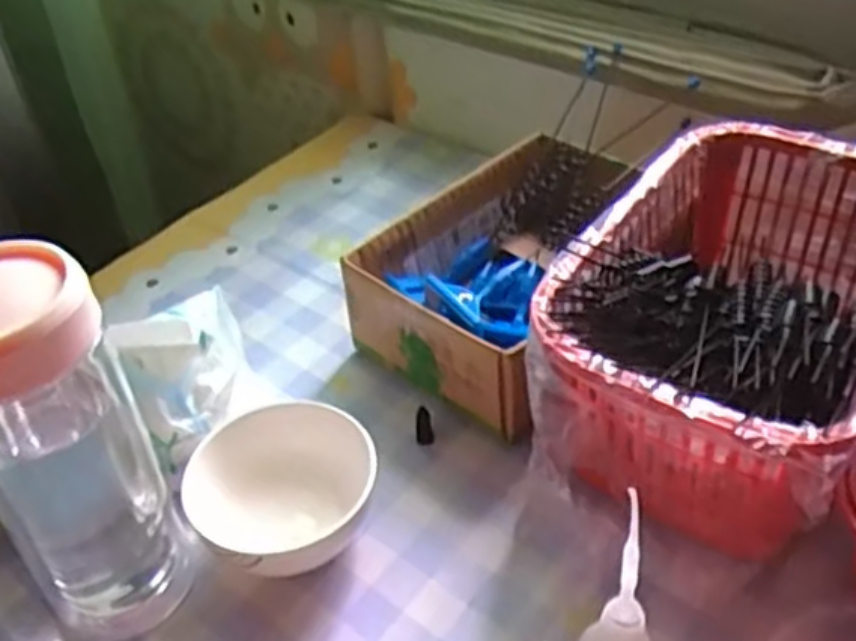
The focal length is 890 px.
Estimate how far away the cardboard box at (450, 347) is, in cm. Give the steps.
Endpoints: (542, 133), (432, 394)
Actual size: about 17.2 cm
Size in the image = sqrt((542 - 432)^2 + (394 - 133)^2) = 283 px
Distance from the camera = focal length * actual size / size in the image = 890 * 17.2 / 283 = 54.1 cm
